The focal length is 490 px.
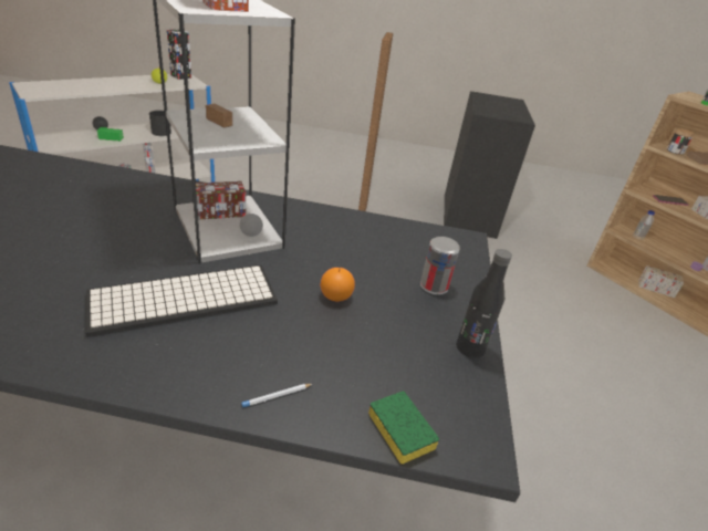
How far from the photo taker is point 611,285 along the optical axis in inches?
98.24

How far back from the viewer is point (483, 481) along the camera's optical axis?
0.75 m

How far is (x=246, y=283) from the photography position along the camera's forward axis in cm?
105.1

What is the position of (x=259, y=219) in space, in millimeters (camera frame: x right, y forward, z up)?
(-229, 1182, 111)

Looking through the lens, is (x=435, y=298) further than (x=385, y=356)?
Yes

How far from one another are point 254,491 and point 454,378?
798 millimetres

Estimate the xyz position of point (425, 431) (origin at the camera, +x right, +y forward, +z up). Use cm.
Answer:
(11.4, 78.0, -26.6)

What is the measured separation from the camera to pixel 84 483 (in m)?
1.36

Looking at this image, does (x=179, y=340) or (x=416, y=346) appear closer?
(x=179, y=340)

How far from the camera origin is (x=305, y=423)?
800mm

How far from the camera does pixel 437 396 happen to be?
2.882ft

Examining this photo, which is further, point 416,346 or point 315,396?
point 416,346

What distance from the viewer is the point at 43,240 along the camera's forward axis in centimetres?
111.7

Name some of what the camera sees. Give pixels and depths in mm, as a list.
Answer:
- bottle (485, 308): 899 mm
- block (219, 115): 1086 mm
- can (439, 266): 1075 mm
- sponge (403, 426): 784 mm

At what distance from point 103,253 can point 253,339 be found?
0.44 m

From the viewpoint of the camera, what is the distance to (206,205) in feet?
4.01

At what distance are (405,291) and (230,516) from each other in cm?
79.9

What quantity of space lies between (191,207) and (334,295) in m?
0.51
